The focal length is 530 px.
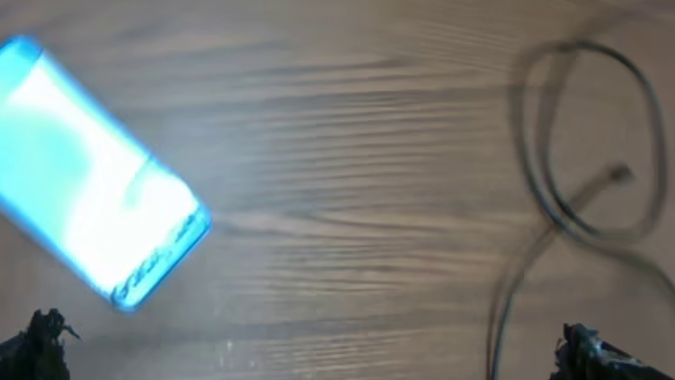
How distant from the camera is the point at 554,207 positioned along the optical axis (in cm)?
46.8

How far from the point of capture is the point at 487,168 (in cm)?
44.0

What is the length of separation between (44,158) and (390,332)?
0.255 meters

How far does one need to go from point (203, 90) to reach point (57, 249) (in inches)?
5.17

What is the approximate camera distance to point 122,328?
1.013 feet

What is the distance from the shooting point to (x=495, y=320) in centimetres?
43.0

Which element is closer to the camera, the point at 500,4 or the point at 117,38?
the point at 117,38

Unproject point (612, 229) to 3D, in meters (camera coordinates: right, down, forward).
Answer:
(0.255, 0.037, 0.498)

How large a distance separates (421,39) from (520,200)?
0.521 ft

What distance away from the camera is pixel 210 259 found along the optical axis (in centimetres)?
33.5

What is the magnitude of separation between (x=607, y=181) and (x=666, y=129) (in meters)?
0.110

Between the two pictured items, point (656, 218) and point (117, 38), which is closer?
point (117, 38)

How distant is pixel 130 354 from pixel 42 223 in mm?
92

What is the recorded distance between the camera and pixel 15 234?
0.288 metres

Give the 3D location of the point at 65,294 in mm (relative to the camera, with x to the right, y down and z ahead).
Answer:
(-156, 60, 297)

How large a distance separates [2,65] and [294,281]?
0.717ft

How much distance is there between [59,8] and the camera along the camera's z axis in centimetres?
30.8

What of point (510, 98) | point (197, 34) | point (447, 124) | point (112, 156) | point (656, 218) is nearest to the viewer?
point (112, 156)

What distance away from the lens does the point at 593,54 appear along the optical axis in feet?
1.674

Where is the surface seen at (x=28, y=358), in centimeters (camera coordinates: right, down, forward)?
(-4.9, 2.7, 8.2)

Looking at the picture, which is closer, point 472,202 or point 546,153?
point 472,202

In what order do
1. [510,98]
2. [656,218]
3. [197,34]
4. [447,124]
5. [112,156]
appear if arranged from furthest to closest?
[656,218] → [510,98] → [447,124] → [197,34] → [112,156]

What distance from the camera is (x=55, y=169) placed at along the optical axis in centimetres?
29.3
